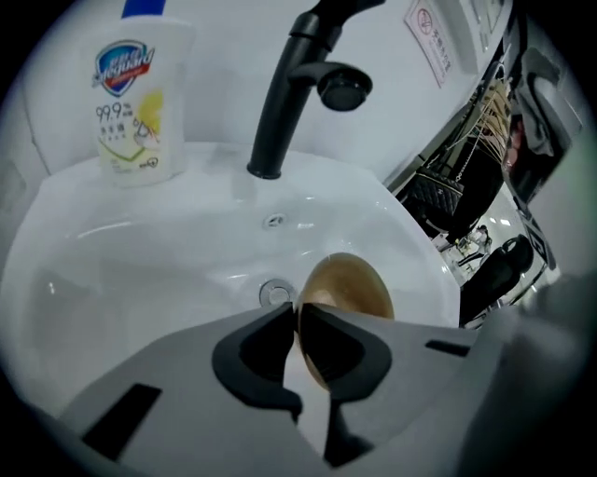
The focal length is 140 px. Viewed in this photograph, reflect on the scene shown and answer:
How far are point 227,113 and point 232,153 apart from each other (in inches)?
2.75

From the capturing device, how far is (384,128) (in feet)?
0.867

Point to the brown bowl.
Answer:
(351,289)

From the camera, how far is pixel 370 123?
246mm

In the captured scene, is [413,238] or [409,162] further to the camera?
[409,162]

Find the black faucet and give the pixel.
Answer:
(281, 102)

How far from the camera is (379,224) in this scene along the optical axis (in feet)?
0.887

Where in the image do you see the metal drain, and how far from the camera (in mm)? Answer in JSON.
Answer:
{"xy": [277, 293], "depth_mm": 223}

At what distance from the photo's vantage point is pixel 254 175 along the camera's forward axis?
15.6 cm

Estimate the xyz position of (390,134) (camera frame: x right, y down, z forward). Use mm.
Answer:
(247, -272, 284)

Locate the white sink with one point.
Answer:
(141, 269)

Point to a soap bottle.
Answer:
(141, 102)

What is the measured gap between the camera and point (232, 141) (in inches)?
7.44

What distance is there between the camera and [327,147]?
10.52 inches

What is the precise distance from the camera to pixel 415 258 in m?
0.235

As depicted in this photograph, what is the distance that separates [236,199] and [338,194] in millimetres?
157

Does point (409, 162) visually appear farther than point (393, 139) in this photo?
Yes

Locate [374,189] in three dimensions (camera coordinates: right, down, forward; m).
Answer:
(0.182, -0.111, 0.298)

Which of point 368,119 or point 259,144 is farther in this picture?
point 368,119

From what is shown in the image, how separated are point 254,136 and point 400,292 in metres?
0.384

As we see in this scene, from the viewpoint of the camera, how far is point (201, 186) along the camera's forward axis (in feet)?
0.420

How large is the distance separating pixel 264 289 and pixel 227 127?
10.44 inches
